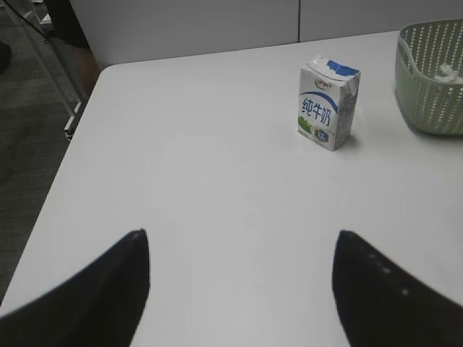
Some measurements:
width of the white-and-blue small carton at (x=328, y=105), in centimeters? Approximately 7.1cm.
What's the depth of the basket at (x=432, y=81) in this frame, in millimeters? Approximately 423mm.
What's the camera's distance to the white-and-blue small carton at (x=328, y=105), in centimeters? Approximately 43.5cm.
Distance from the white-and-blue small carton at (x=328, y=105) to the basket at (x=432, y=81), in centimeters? Approximately 12.3cm.
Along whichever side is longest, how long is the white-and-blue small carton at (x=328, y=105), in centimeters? Approximately 11.4cm.
